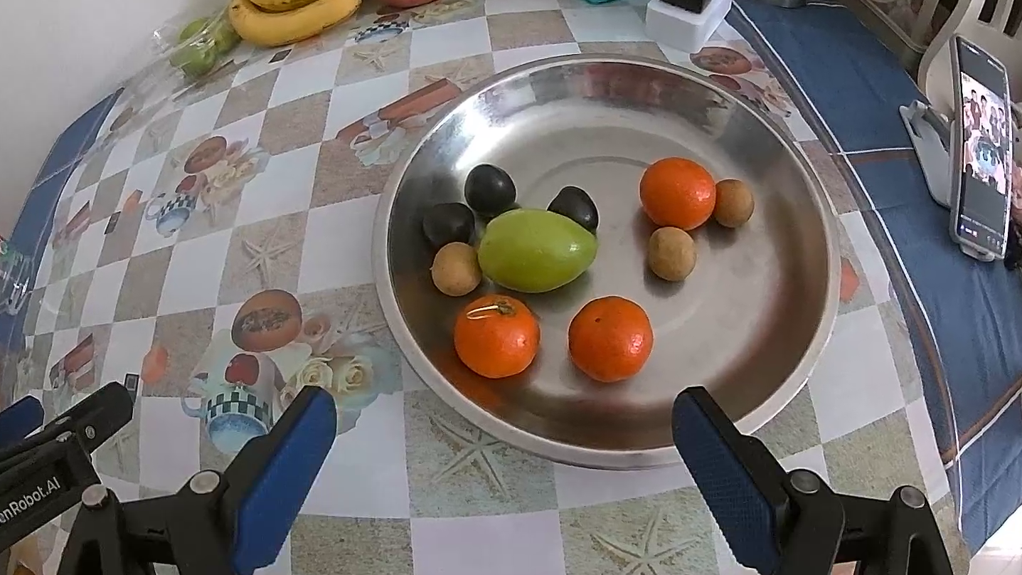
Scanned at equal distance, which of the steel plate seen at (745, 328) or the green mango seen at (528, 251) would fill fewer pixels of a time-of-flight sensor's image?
the green mango
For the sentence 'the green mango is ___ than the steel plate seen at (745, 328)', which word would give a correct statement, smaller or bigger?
smaller
